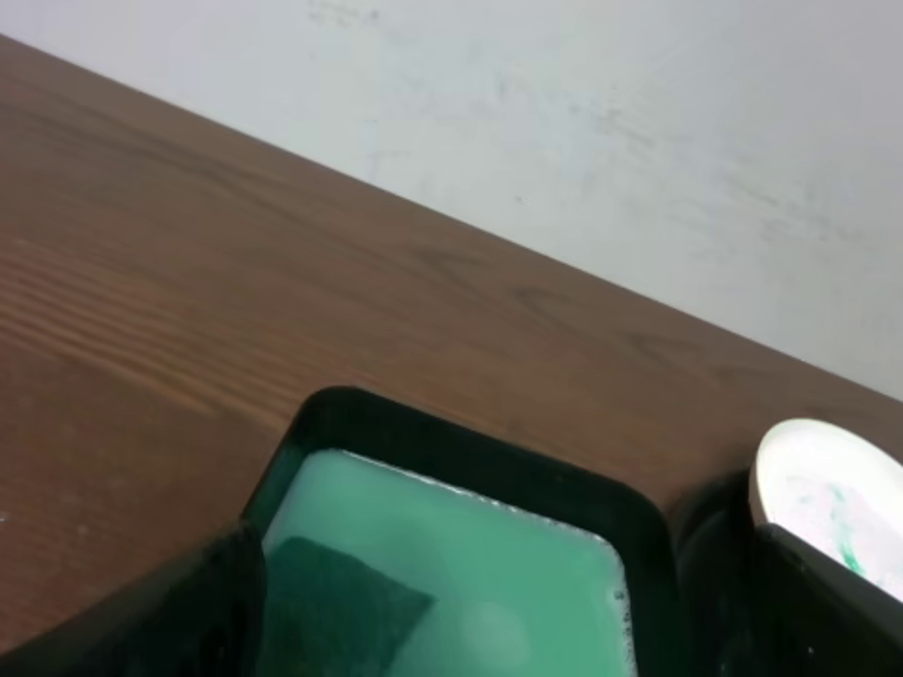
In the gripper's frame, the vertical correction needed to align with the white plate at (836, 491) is 20.7 cm down.
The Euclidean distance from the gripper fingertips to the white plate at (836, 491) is 40.5 cm.
